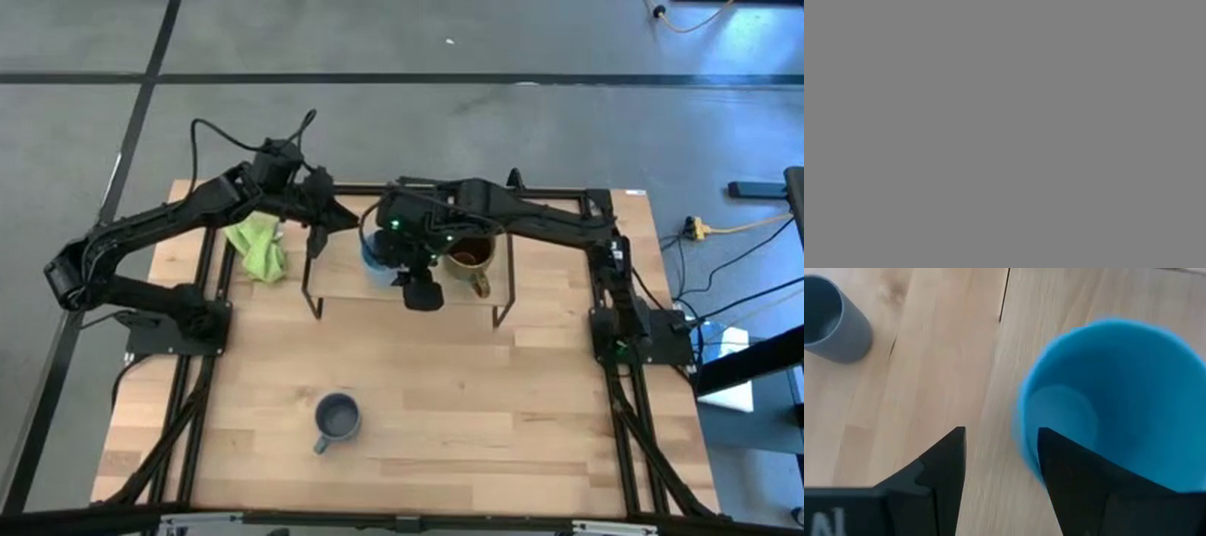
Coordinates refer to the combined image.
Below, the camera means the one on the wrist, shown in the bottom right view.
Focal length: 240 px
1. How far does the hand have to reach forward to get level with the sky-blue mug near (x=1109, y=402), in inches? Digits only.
2.5
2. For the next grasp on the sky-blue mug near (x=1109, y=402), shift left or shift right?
right
